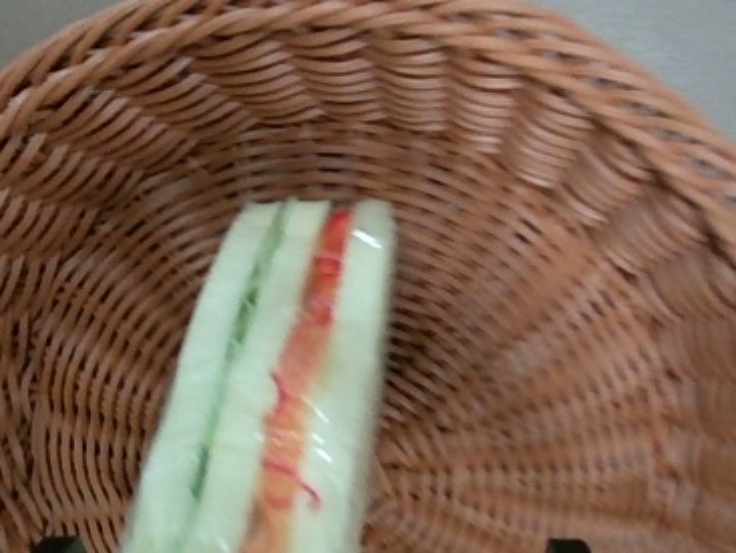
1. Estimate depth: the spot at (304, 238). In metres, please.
0.212 metres
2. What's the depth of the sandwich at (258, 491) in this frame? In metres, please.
0.175 metres
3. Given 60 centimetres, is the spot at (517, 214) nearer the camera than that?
Yes
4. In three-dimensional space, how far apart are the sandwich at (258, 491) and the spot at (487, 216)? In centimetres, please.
11.1 centimetres
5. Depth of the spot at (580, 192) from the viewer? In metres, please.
0.223 metres
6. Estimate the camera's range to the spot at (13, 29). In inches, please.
10.1 inches
